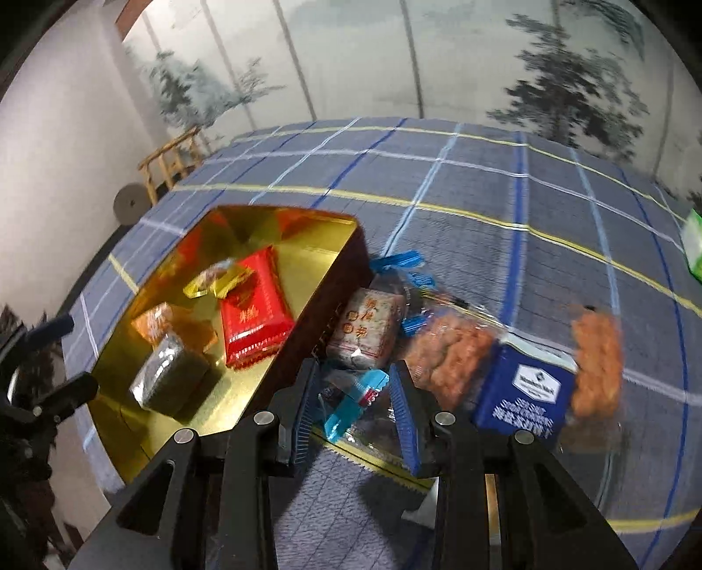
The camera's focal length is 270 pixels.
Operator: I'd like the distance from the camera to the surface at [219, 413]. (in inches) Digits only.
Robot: 7
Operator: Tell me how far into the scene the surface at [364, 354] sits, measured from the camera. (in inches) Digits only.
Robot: 6
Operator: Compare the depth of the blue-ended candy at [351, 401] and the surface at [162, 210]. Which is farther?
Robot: surface at [162, 210]
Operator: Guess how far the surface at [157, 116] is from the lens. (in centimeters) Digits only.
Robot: 194
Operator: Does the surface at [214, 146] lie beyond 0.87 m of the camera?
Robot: yes
